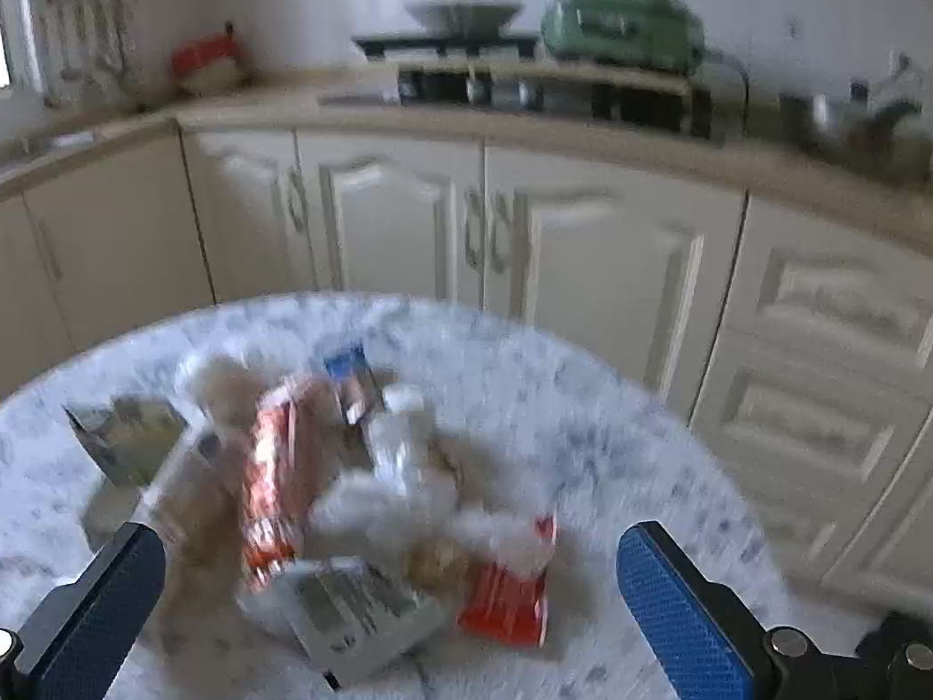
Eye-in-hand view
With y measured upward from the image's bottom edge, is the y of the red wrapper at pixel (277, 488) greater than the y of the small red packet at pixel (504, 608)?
yes
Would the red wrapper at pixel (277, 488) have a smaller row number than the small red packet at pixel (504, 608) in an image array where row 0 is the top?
yes
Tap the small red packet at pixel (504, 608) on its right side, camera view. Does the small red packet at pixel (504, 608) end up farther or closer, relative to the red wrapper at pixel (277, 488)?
closer
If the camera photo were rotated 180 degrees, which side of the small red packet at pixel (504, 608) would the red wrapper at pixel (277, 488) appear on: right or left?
right
